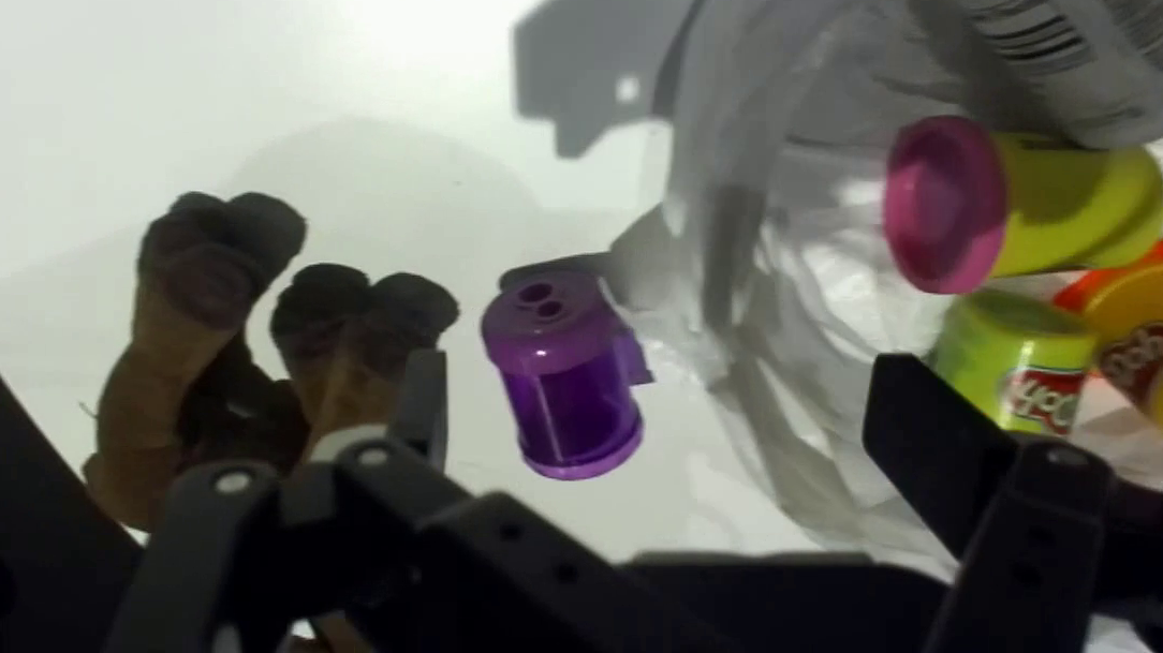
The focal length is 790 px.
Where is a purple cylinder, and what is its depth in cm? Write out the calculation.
Position in the image: (563, 351)
Edges: (537, 276), (605, 472)
Size in pixels = sqrt((605 - 537)^2 + (472 - 276)^2) = 207 px
Actual size ≈ 6.6 cm
Distance = focal length * actual size / size in pixels = 790 * 6.6 / 207 = 25.2 cm
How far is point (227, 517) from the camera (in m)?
0.100
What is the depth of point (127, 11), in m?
0.248
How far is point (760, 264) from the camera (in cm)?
25.3
